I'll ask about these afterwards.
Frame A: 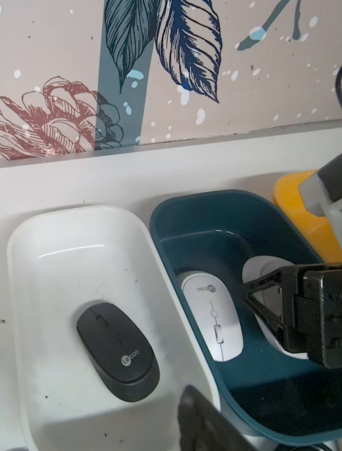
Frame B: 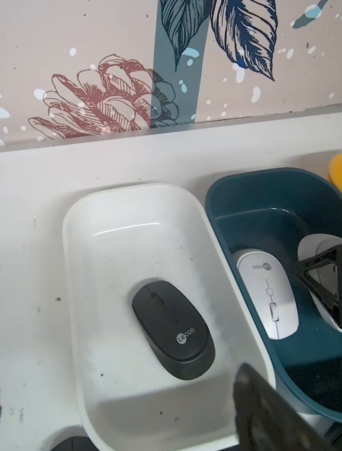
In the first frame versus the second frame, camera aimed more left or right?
Right.

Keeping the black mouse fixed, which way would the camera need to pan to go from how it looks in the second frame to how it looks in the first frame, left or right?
Right.

